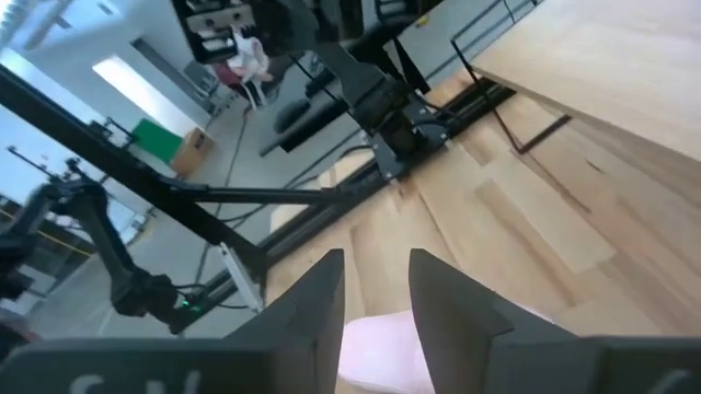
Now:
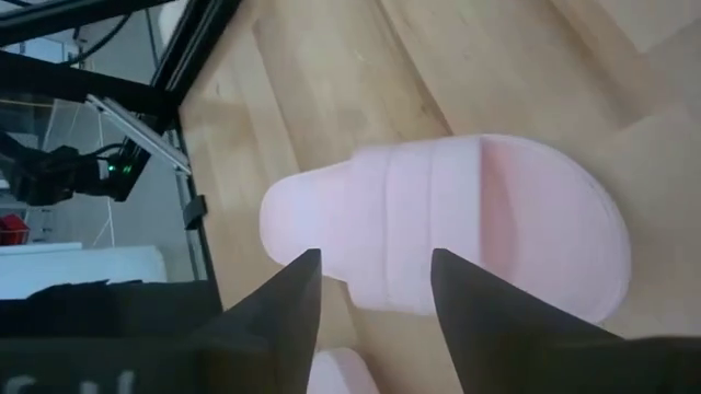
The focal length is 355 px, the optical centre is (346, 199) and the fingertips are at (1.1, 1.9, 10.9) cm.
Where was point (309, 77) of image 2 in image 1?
[386, 263]
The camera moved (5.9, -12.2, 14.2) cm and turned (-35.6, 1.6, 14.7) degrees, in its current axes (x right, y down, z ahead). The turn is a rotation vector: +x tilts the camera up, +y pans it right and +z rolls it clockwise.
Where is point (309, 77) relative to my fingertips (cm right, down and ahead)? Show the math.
Match in image 1: (386, 263)
Lens distortion: small
Corrected for the turn = (386, 263) rotated by (35.6, -1.6, -14.7) degrees = (365, 21)
Shift in x = 365 − 309 = 56 px
Pixels from centre = 365 − 346 = 19 px
Depth = (focal length × move right − pixels from centre × move ahead) ÷ shift = (355 × 5.9 − 19 × 14.2) ÷ 56 = (2094.5 − 269.8) ÷ 56 = 1824.7 ÷ 56 = 32.6 cm
Right of the camera = (x − centre x) × depth ÷ focal length = (309 − 346) × 32.6 ÷ 355 = -3.4 cm
Down from the camera = (y − centre y) × depth ÷ focal length = (77 − 199) × 32.6 ÷ 355 = -11.2 cm
From the fingertips = (right, down, depth) − fingertips = (-3.4, -11.2, 32.6) − (1.1, 1.9, 10.9) = (-4.5, -13.1, 21.7) cm
Between the fingers? no
